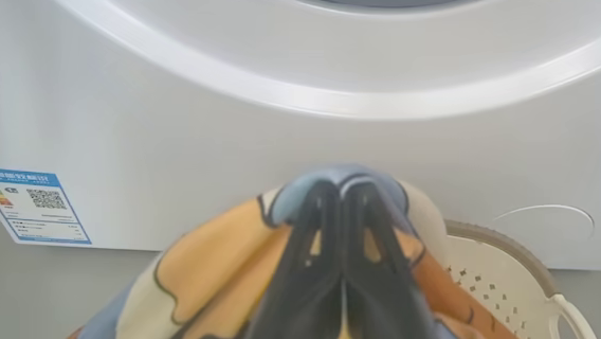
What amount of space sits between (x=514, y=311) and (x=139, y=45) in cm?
33.8

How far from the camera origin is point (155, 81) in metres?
0.349

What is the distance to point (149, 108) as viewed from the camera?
36.7 centimetres

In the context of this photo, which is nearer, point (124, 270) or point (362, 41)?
point (362, 41)

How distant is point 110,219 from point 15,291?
126 mm

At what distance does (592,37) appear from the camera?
31.4cm

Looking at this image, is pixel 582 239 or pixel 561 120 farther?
pixel 582 239

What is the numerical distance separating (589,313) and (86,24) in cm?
51.8

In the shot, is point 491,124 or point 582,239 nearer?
point 491,124

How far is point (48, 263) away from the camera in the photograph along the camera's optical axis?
20.86 inches

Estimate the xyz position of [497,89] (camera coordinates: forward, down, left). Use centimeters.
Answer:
(34.5, -5.4, -13.6)

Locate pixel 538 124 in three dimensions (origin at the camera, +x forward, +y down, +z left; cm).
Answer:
(35.7, -3.1, -17.0)

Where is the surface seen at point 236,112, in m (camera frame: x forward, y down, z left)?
(0.365, -0.038, 0.044)

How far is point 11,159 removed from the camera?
0.419 meters

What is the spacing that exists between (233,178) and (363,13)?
0.171 meters

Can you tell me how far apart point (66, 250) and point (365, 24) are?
38.4 cm

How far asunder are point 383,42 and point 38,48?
8.52 inches

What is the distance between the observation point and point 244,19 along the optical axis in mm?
330

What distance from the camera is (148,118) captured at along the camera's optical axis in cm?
37.4

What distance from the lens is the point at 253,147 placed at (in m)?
0.392

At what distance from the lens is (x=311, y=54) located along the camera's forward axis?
0.346 metres
